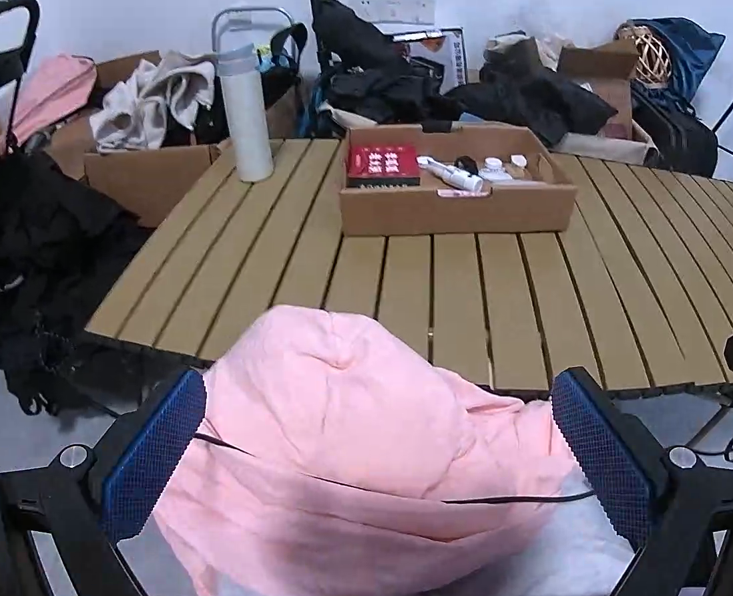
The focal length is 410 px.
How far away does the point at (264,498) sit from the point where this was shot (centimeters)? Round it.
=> 25
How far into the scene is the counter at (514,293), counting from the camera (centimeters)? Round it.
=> 45
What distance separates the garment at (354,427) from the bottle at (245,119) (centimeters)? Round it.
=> 50
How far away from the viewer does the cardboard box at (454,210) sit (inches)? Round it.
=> 20
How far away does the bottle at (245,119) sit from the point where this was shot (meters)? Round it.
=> 0.57
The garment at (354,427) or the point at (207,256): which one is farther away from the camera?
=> point at (207,256)
